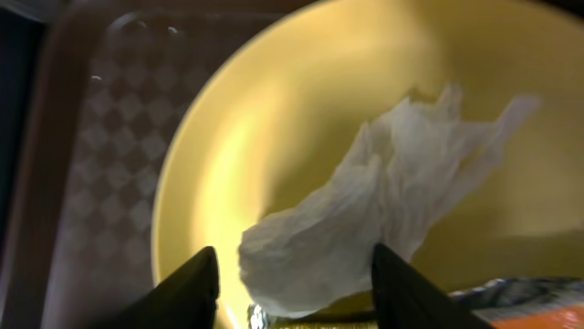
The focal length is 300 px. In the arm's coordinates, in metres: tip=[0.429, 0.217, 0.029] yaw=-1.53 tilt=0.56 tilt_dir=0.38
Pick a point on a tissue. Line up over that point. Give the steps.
Tissue: pixel (383, 210)
Where the gripper would land: (298, 259)
Offset right in the picture ~ 0.032 m
Offset up in the picture ~ 0.019 m
Picture right, in the arm's axes = (cos(yaw), sin(yaw)) = (cos(-1.53), sin(-1.53)) = (0.041, -0.999)
Picture up, in the arm's axes = (-sin(yaw), cos(yaw)) = (0.999, 0.041)
Move = offset right * picture right + offset up * picture up = 0.032 * (0.041, -0.999) + 0.019 * (0.999, 0.041) = (0.020, -0.031) m
New position = tip + move = (0.429, 0.217) + (0.020, -0.031) = (0.449, 0.186) m
Distance to move = sqrt(0.020**2 + (-0.031)**2) = 0.037 m
Lined up before moving (within 0.02 m)? 0.037 >= 0.02, so no
